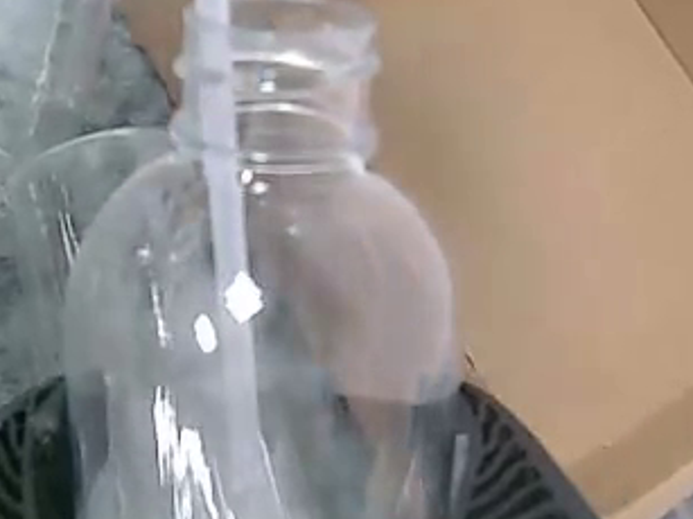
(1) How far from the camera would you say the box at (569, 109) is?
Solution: 29.6 centimeters.
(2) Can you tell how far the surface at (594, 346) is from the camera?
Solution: 27.0 centimeters.
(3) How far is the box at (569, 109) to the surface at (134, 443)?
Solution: 20.9 centimeters.
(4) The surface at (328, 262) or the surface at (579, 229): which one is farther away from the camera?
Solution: The surface at (579, 229).
